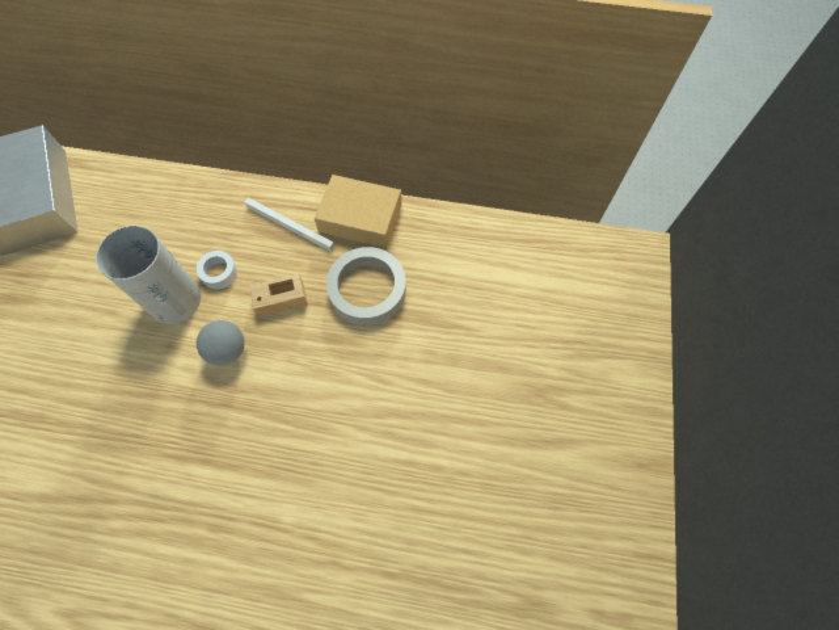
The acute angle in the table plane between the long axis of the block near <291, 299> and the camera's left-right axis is 15°.
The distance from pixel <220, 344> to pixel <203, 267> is 142 millimeters.
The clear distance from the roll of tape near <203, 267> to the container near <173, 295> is 8 millimeters.
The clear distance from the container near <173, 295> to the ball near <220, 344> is 47 millimeters.
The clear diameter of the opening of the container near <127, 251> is 68 millimeters.
